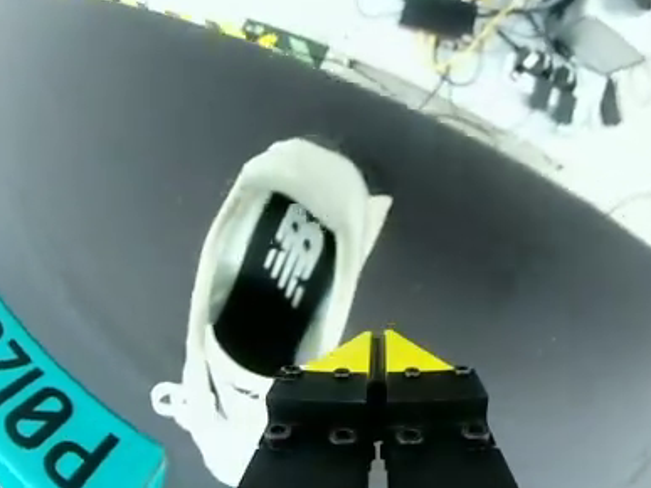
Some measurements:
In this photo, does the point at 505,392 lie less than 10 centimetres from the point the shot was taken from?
No.
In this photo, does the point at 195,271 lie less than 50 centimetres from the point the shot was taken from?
Yes.
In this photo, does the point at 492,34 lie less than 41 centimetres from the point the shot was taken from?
No.
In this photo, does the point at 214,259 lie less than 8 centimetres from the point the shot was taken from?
No.
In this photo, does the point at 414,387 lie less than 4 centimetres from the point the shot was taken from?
No.
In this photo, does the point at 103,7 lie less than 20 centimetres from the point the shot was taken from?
No.
